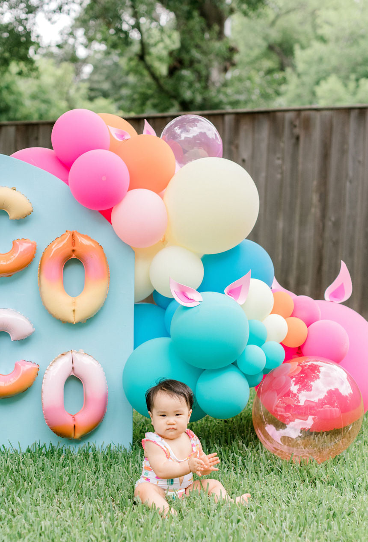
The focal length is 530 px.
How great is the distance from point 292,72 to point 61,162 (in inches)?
814

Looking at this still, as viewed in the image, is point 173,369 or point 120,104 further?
point 120,104

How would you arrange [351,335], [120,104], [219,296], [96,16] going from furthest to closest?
[120,104] > [96,16] > [351,335] > [219,296]

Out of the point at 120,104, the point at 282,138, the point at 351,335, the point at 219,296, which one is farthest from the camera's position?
the point at 120,104

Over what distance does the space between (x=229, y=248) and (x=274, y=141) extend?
335 cm

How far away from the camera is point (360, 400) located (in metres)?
2.35

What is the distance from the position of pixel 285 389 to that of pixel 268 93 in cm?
1158

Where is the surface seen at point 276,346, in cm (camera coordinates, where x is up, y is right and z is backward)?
(-33, 40, -233)

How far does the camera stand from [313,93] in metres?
19.7

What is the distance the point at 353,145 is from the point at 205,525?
14.6ft

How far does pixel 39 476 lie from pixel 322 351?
136cm

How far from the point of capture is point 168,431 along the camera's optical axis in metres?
1.97

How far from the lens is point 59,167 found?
8.26 ft

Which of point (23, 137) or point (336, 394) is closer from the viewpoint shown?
point (336, 394)

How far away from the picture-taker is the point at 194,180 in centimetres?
232

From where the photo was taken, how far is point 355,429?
2.31m

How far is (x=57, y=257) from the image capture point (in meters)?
2.35

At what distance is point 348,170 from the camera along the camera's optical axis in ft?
17.5

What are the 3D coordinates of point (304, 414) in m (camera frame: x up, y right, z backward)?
(-0.59, 0.49, -2.22)

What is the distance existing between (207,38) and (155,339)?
10.2 metres

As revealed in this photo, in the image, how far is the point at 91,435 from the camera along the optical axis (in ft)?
8.02

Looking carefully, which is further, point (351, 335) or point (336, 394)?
point (351, 335)

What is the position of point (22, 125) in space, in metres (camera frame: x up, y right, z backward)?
(1.64, -1.82, -5.95)
